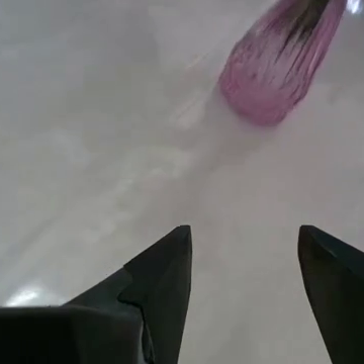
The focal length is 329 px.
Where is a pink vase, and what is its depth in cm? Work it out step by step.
Position in the image: (281, 61)
Endpoints: (244, 35), (317, 70)
Span in pixels = sqrt((317 - 244)^2 + (70 - 35)^2) = 81 px
True span: about 6.0 cm
Depth = focal length * true span / span in pixels = 329 * 6.0 / 81 = 24.4 cm
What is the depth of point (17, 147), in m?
0.179
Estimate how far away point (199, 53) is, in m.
0.282
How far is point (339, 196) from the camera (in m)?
0.261
